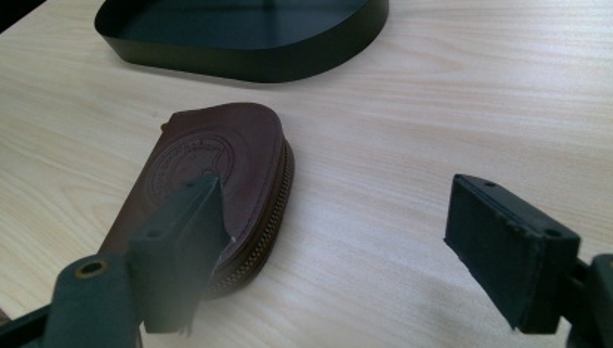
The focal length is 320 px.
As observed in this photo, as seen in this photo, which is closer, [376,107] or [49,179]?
[376,107]

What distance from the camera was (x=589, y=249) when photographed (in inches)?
5.07

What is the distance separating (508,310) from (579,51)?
18.6 centimetres

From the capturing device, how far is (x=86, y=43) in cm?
36.0

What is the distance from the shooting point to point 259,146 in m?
0.168

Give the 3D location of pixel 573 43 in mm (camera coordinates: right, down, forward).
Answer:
(157, -76, 187)

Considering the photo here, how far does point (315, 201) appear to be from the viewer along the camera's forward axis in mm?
173

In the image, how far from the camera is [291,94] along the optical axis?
0.224 meters

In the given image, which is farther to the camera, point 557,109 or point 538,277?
point 557,109

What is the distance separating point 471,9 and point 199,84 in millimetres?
210

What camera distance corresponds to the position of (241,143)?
0.566 ft

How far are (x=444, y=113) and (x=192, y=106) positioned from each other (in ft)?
0.583

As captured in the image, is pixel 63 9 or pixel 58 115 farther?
pixel 63 9

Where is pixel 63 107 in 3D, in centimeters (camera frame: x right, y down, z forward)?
(-22.3, -6.1, 29.4)

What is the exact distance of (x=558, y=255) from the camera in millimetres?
63

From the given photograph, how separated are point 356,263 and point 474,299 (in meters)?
0.050

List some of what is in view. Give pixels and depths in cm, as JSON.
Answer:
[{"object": "pouch", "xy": [217, 165], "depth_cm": 16.8}]

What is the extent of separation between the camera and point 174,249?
0.223ft
